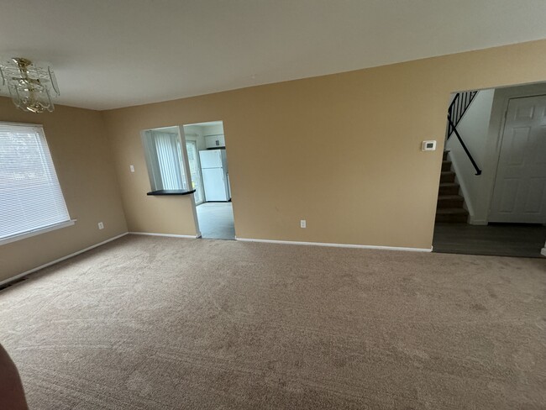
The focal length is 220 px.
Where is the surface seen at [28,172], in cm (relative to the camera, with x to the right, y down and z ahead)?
(-338, -45, 297)

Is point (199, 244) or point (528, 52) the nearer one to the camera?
point (528, 52)

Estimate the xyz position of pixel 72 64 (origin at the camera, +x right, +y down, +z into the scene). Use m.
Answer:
(-1.90, -1.33, 2.04)

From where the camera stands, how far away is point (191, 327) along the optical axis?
73.4 inches

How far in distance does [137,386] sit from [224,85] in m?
3.22

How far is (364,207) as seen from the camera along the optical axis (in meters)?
3.01

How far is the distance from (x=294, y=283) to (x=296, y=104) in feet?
7.59

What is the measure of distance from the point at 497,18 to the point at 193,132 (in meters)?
6.32

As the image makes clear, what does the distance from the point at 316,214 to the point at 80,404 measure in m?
2.86

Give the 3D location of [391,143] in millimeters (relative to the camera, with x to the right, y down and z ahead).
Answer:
(1497, -783, 2729)

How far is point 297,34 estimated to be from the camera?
5.81 feet

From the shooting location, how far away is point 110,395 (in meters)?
1.36

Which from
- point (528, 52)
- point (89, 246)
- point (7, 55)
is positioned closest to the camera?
point (7, 55)

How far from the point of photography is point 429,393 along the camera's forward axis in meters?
1.25

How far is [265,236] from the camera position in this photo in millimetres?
3576

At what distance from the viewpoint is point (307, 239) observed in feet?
11.0

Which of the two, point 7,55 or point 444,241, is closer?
point 7,55

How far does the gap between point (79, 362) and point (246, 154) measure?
2797mm

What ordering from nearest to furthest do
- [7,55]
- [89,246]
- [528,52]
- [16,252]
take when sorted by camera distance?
[7,55]
[528,52]
[16,252]
[89,246]

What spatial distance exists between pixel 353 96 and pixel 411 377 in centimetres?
282

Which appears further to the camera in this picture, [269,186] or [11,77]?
[269,186]

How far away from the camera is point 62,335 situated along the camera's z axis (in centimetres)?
188

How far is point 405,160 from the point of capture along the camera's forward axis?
2.73 metres
